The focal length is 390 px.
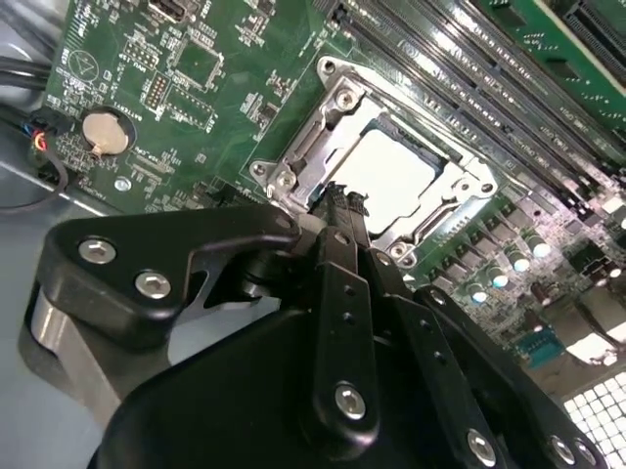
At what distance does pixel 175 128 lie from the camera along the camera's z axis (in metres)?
0.175

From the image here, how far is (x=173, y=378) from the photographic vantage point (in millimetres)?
60

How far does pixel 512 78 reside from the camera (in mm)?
155

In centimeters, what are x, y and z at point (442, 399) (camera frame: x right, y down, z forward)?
(2.4, 3.1, 7.1)

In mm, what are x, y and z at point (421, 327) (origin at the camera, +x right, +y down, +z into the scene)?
(26, 22, 91)

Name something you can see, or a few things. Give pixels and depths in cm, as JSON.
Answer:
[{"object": "cpu cover", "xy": [337, 107], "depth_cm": 16.1}]

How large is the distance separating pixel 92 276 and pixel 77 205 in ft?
0.488

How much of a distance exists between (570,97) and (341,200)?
105 millimetres

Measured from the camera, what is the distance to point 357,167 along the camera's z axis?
0.570 ft

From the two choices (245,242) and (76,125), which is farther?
(76,125)

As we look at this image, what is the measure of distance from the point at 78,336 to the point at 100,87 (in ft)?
0.452

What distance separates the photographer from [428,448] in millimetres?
66

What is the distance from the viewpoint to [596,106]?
0.150 metres

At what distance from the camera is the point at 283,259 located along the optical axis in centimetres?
10.9

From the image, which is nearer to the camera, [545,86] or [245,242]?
[245,242]

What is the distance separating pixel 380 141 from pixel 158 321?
127mm

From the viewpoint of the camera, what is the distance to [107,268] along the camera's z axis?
0.068 metres
